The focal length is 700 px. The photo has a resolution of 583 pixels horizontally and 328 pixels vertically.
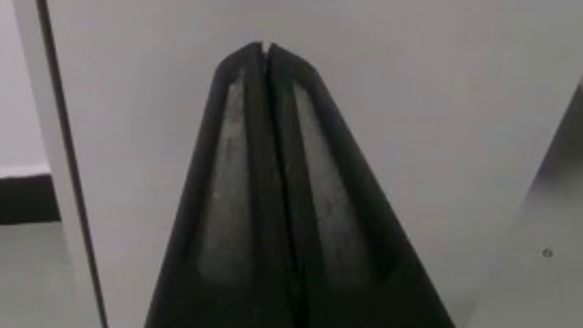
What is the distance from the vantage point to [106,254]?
351 millimetres

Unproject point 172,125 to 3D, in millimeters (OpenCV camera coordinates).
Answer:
(-51, -17, 296)

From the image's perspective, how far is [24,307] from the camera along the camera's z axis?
674mm

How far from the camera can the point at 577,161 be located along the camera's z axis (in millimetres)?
669

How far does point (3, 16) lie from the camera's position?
1.796 feet

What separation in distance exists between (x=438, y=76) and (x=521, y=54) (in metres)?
0.036

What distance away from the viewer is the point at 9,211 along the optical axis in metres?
0.708

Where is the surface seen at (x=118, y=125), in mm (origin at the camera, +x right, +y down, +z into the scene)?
(-72, -16, 291)

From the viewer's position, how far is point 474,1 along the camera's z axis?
0.282 m

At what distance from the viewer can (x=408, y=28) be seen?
0.286 metres

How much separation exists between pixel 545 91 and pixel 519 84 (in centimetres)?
1.5

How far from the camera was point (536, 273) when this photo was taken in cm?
59.5

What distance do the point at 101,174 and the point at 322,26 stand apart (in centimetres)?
11.8

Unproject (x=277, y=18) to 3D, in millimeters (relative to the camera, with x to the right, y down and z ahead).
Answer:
(-5, -56, 268)

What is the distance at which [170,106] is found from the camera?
288 mm

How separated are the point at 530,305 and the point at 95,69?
428mm
